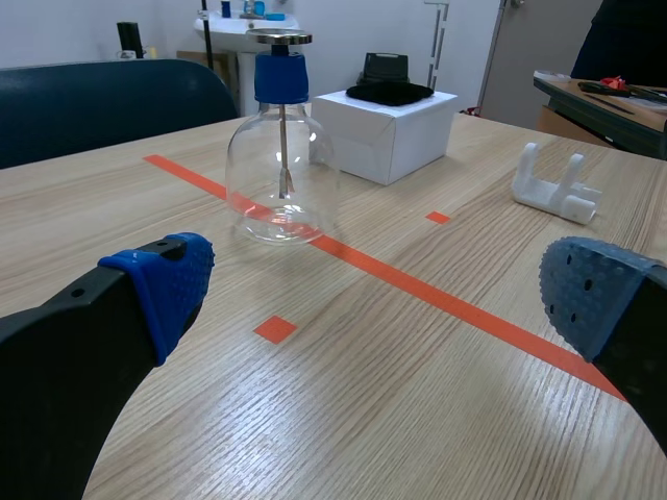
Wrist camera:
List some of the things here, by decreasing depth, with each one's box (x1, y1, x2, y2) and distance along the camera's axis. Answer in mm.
1. black plastic device: [356, 53, 410, 85], 2547 mm
2. white sink: [194, 11, 299, 53], 2053 mm
3. wooden desk: [534, 78, 667, 159], 864 mm
4. dark blue chair: [0, 59, 238, 169], 530 mm
5. black cloth: [347, 81, 434, 106], 469 mm
6. white box: [312, 91, 456, 185], 436 mm
7. white plastic bracket: [512, 143, 601, 225], 405 mm
8. clear glass bottle: [226, 30, 339, 244], 297 mm
9. wooden desk: [0, 116, 667, 500], 227 mm

